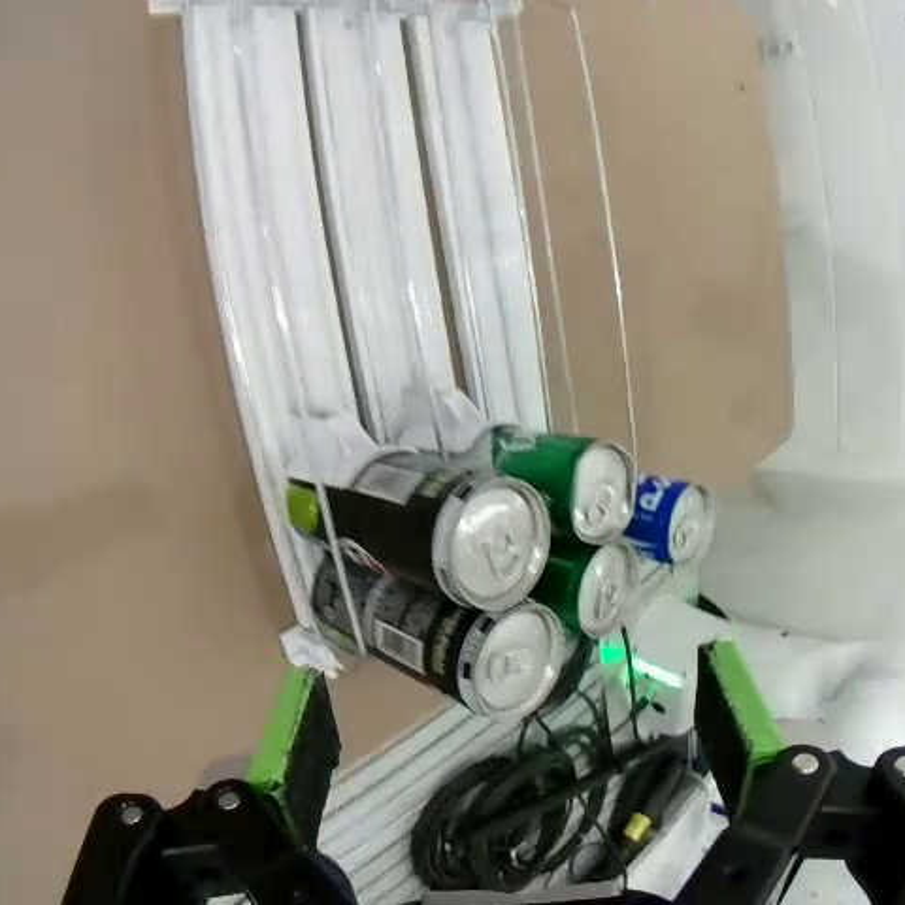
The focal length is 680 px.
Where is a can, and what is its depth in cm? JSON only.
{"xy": [672, 526], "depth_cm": 37.3}
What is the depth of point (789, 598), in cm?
207.6
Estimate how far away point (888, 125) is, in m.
1.387
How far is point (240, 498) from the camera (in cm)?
33.3
